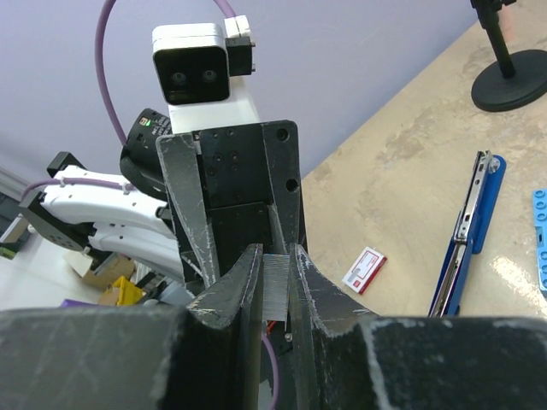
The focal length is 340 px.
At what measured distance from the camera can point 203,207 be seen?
0.623 feet

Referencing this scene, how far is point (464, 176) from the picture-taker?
1.623 feet

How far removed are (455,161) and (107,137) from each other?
24.48 inches

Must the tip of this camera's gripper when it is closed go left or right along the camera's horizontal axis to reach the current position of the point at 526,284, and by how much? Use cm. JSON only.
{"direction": "right", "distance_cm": 27.5}

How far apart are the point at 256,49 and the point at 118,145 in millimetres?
326

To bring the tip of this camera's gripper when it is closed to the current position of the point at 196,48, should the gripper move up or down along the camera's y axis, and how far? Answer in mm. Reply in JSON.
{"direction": "up", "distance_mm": 107}

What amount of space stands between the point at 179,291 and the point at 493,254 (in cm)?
70.1

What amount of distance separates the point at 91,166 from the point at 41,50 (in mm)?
212

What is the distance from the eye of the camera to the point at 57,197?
402 millimetres

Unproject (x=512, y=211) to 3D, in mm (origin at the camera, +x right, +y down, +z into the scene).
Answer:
(294, 1, 422)

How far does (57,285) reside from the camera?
9.005ft

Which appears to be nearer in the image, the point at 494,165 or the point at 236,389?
the point at 236,389

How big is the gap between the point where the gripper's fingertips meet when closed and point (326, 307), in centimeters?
7.2

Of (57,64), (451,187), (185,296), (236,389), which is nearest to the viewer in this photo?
(236,389)

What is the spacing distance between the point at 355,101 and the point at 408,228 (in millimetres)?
346

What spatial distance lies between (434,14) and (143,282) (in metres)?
1.148

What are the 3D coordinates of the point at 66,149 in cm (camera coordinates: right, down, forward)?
(-41.1, -11.6, 63.9)

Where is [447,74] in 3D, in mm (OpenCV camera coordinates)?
(321, -260, 639)

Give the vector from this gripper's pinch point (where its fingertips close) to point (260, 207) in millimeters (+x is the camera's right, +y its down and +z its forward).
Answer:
(-11, -20, 62)

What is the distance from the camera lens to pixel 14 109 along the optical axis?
1.909 ft

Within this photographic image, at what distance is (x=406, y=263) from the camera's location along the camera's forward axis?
483 millimetres

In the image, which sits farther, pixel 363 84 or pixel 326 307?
pixel 363 84

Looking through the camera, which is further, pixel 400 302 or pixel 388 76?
pixel 388 76

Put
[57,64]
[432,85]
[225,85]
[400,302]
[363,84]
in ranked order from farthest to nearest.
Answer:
[363,84]
[432,85]
[57,64]
[400,302]
[225,85]

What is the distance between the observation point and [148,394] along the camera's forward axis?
0.029 m

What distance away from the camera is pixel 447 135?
1.831 feet

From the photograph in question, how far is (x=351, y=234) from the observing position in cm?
58.3
